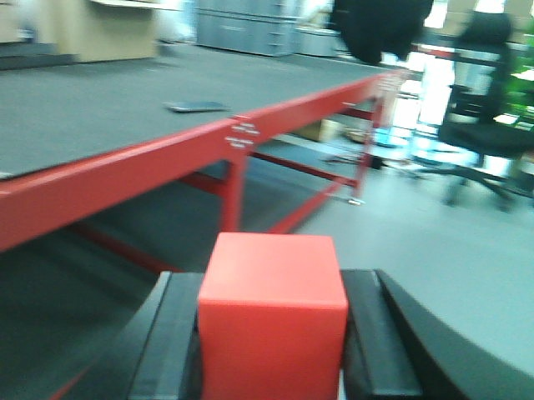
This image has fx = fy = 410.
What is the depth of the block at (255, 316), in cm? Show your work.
Actual size ~ 3.3 cm
Edge pixels: (198, 316), (346, 316)
Size in the image = 346 - 198 = 148 px
Distance from the camera = focal length * actual size / size in the image = 410 * 3.3 / 148 = 9.1 cm
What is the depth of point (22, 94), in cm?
103.4
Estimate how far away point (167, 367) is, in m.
0.080
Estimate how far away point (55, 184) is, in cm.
68.6
